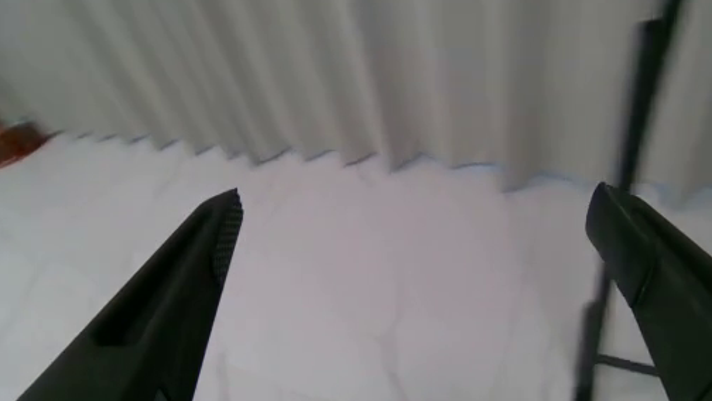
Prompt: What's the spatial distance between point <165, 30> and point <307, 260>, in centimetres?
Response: 80.7 centimetres.

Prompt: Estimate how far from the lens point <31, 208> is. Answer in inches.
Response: 68.6 inches.

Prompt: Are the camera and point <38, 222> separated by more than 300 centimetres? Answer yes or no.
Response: No.

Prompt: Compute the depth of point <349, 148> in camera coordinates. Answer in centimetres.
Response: 148.0 centimetres.

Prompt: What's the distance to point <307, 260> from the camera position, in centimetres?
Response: 128.1 centimetres.

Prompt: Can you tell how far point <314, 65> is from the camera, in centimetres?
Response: 129.1 centimetres.

